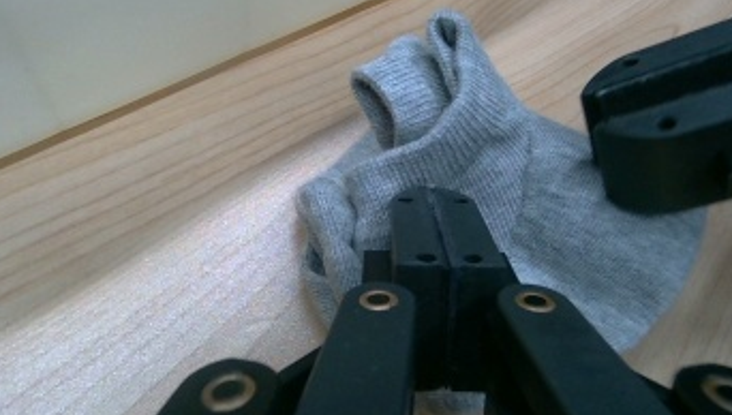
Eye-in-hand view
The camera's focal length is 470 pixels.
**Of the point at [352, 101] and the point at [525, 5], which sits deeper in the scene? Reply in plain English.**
The point at [525, 5] is farther.

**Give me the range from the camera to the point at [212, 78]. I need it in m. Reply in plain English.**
Its depth is about 0.147m.

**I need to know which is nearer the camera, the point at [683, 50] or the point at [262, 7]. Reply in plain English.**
The closer one is the point at [683, 50].

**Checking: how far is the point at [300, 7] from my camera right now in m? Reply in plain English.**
The depth is 0.153m.

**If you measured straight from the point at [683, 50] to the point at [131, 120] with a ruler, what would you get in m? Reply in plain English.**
About 0.137m apart.

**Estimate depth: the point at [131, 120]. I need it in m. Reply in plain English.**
Close to 0.133m.

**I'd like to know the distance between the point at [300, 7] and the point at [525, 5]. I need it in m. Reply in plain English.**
Approximately 0.110m.

